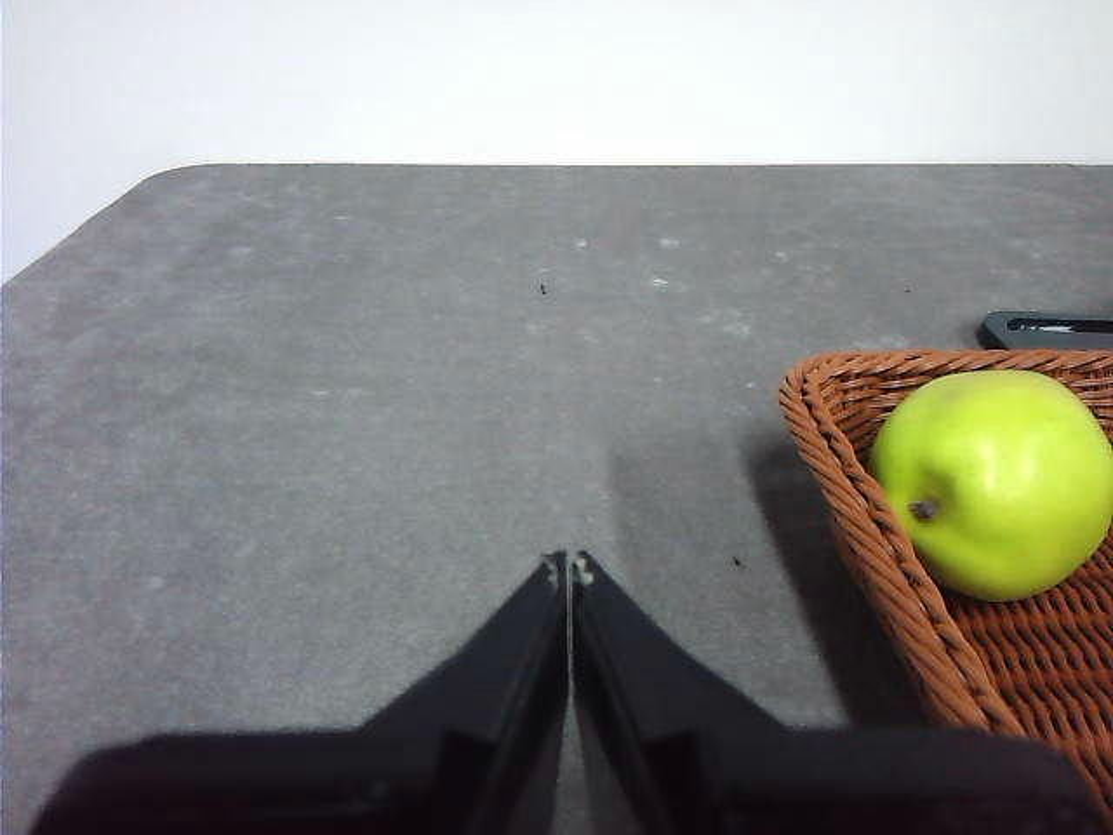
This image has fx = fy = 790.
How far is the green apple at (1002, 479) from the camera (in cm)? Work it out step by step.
Real size ≈ 7.1 cm
Opposite edges: (936, 380), (1067, 577)
Size in the image = √((1067 − 936)² + (577 − 380)²) = 237 px
Distance = focal length × real size ÷ size in the image = 790 × 7.1 ÷ 237 = 23.7 cm
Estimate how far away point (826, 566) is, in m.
0.300
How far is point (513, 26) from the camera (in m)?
0.671
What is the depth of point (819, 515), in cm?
32.5
